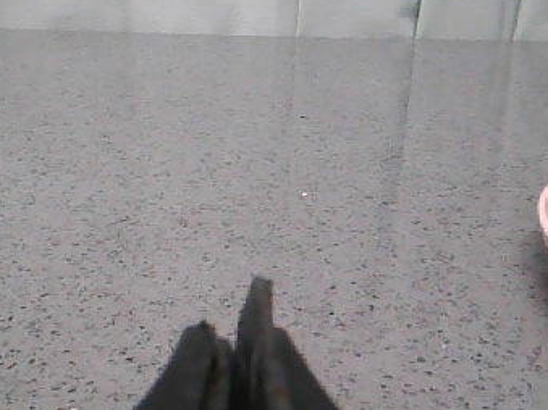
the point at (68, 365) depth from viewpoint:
10.4in
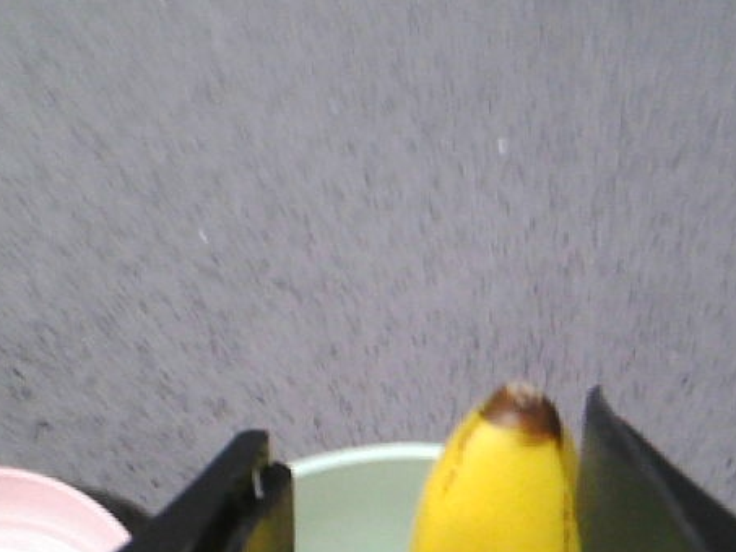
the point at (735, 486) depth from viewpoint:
10.8in
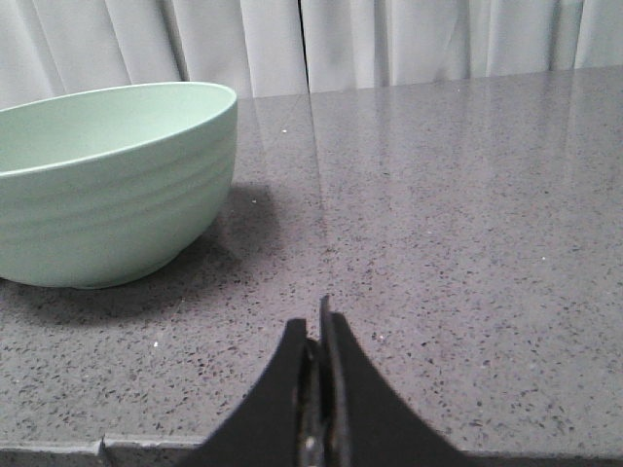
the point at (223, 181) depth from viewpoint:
11.5in
